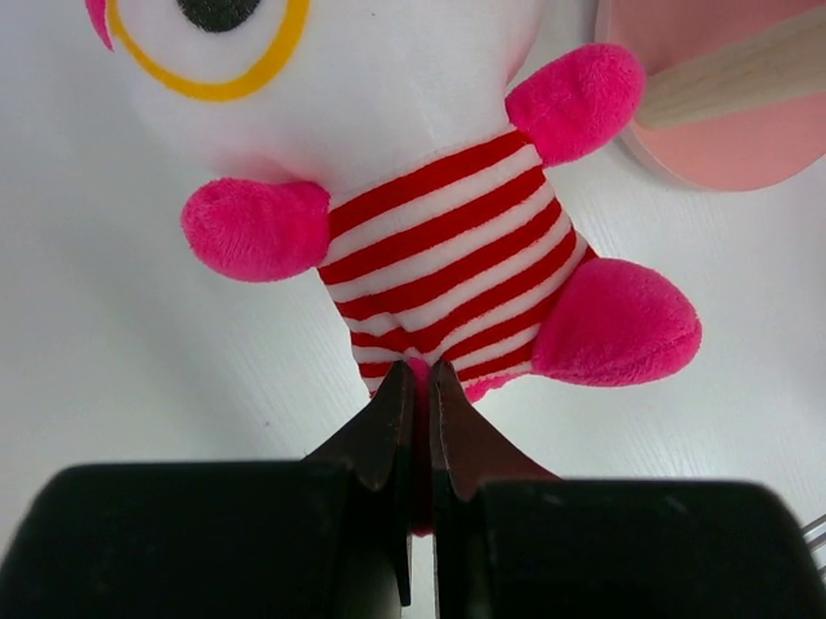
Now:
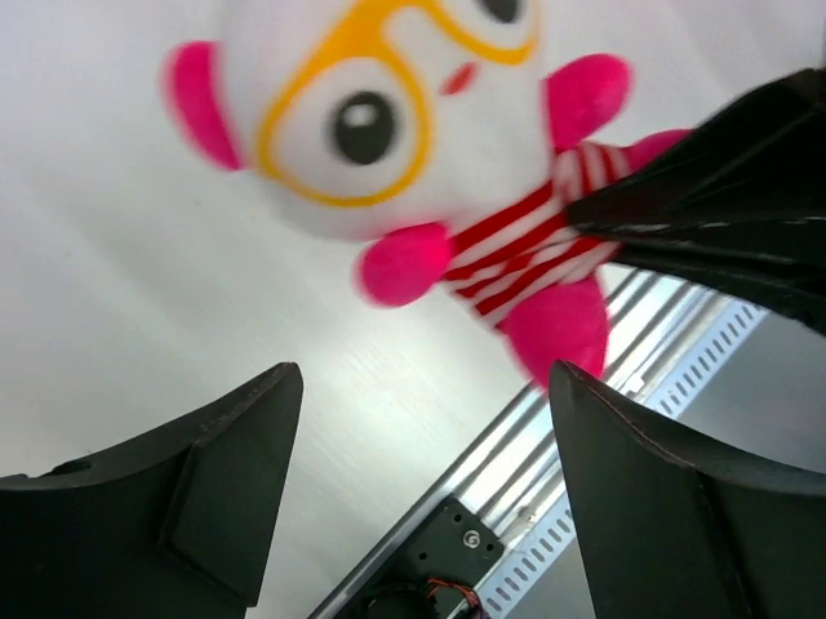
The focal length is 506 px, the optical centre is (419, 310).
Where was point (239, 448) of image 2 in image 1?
on the gripper
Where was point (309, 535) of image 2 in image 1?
out of view
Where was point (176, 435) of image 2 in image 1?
on the gripper
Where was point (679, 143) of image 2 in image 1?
moved
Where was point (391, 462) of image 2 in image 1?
out of view
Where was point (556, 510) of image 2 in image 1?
out of view
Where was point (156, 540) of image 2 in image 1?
on the gripper
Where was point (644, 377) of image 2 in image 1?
out of view
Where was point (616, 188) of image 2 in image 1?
moved
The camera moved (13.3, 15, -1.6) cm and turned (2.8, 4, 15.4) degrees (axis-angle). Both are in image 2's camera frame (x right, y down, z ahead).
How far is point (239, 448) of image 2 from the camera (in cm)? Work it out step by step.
In image 1: it moves with the camera, so can't triangulate
Depth ≈ 10.1 cm
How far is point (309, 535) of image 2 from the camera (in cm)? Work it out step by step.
In image 1: out of view, so can't triangulate
Depth ≈ 37.8 cm
